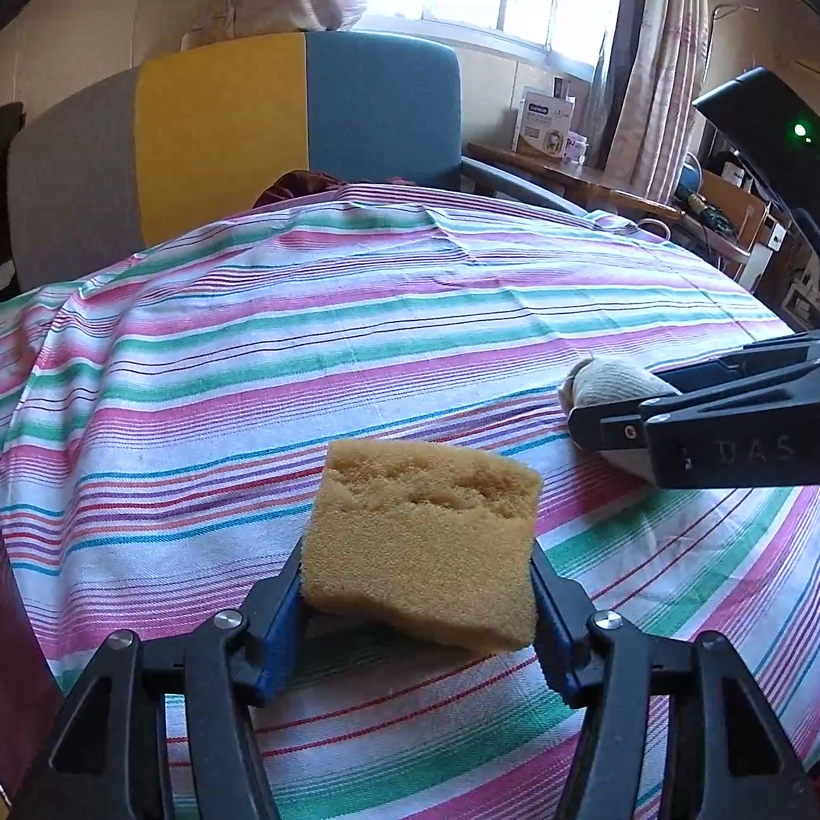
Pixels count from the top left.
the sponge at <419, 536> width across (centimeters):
6
